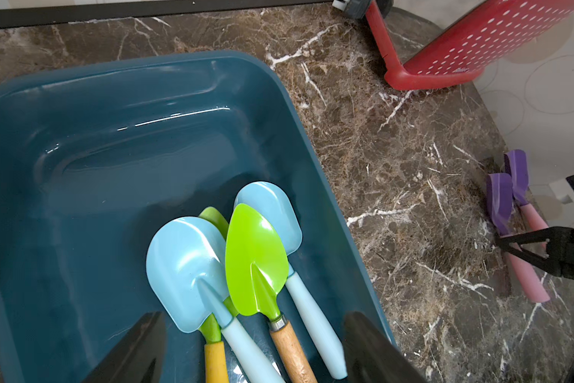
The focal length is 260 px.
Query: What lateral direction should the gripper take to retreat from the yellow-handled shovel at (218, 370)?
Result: Right.
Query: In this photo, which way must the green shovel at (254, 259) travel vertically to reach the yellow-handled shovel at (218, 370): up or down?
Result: Down.
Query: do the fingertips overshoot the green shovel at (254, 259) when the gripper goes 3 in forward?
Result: No.
